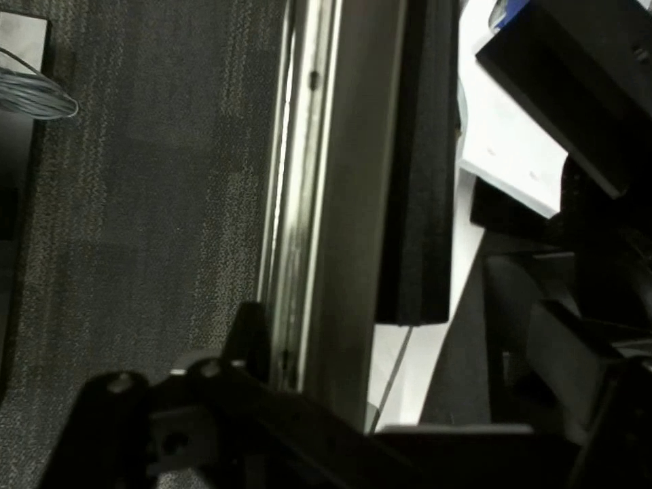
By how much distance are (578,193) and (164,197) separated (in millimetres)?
725

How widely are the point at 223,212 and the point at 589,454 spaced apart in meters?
0.807

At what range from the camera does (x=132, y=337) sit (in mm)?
823

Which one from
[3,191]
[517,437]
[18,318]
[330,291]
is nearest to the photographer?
[517,437]

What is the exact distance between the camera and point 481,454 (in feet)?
0.299

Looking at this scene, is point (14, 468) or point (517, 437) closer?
point (517, 437)

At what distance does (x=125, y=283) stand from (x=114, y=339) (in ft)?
0.315

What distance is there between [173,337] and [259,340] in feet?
2.483

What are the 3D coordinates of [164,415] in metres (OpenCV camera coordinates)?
(-0.035, 0.037, 0.107)

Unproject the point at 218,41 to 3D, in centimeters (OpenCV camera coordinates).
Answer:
(-18.3, -34.5, 84.2)

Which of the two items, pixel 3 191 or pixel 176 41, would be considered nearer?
pixel 3 191

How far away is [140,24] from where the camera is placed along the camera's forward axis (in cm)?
81.3

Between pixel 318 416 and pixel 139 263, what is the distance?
31.26 inches

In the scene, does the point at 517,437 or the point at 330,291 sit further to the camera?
the point at 330,291

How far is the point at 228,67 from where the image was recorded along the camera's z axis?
84.7 cm

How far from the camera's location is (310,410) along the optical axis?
0.092 m

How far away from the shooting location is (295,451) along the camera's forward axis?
0.082 meters

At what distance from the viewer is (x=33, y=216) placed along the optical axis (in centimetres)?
77.8

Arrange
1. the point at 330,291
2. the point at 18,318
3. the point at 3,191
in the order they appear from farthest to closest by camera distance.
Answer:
1. the point at 18,318
2. the point at 3,191
3. the point at 330,291

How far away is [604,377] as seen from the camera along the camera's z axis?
12.8 cm

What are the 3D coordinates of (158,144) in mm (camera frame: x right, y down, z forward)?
(-280, -168, 823)

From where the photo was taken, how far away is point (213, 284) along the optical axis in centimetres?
85.3

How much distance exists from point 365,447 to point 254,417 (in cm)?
2.1
